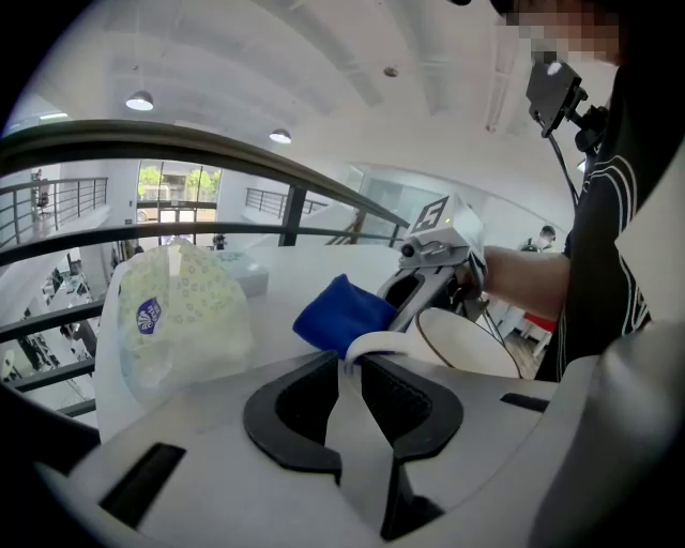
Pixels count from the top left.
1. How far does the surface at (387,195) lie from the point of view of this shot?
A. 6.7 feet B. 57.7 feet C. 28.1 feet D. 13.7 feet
D
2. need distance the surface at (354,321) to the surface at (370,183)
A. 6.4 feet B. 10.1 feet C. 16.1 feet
C
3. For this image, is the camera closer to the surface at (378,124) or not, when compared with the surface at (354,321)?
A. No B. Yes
A
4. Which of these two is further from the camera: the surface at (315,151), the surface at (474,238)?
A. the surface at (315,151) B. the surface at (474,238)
A
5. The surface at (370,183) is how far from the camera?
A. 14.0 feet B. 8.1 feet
A
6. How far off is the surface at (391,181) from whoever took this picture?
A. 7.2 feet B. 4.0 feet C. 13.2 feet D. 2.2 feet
C
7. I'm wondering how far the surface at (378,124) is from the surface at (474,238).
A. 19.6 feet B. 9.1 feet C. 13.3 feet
C
